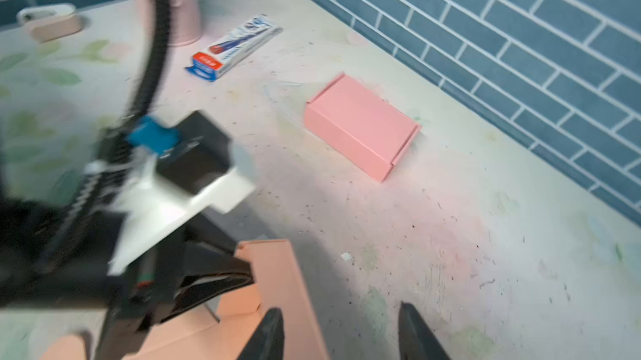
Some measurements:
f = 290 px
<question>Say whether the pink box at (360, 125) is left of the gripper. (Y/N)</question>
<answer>N.</answer>
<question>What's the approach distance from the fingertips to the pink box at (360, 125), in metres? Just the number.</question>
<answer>0.330</answer>
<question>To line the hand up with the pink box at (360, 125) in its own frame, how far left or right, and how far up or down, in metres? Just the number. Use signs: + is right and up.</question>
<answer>0.038, -0.062</answer>
